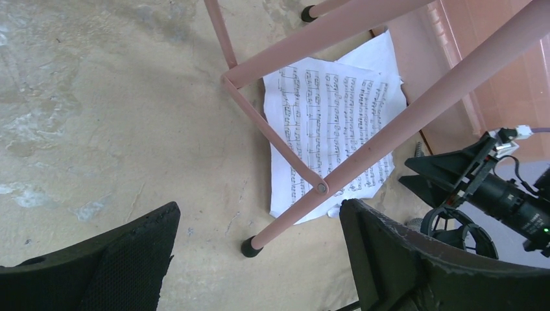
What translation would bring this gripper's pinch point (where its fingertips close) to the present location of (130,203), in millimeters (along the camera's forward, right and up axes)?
(91, -121, -14)

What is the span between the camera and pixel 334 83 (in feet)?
1.314

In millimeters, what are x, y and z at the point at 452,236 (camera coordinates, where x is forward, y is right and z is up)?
(279, 175, -79)

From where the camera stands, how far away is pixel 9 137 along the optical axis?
0.193 metres

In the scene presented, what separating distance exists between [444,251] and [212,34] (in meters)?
0.292

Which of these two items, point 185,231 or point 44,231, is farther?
point 185,231

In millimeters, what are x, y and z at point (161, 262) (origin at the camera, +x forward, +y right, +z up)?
(120, -51, -45)

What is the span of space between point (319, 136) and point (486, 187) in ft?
0.836

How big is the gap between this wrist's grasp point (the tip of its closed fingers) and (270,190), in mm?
188

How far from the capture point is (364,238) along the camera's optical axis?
11.3cm

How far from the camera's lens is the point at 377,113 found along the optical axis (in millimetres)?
487

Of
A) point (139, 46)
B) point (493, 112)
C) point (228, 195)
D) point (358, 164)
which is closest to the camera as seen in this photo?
point (358, 164)

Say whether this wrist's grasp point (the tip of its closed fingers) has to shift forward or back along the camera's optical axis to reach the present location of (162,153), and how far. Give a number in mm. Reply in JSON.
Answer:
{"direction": "forward", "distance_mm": 109}

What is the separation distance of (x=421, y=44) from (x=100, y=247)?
1.653ft

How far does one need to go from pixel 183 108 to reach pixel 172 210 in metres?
0.162

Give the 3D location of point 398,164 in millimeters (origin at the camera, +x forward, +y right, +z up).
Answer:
(532, 229, -13)

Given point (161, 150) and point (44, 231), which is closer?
point (44, 231)

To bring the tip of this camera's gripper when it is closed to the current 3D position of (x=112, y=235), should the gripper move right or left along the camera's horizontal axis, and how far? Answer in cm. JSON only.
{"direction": "left", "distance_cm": 4.9}

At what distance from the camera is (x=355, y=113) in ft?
1.461

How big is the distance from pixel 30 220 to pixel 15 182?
2.9 centimetres

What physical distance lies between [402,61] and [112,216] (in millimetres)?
497

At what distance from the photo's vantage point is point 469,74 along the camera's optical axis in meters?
0.120

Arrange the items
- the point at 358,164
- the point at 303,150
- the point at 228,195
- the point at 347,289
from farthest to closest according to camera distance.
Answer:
the point at 347,289, the point at 303,150, the point at 228,195, the point at 358,164

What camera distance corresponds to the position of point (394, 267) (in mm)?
87

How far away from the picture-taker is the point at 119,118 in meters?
0.236

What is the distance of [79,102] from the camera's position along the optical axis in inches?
8.60

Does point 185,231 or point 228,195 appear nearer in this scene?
point 185,231
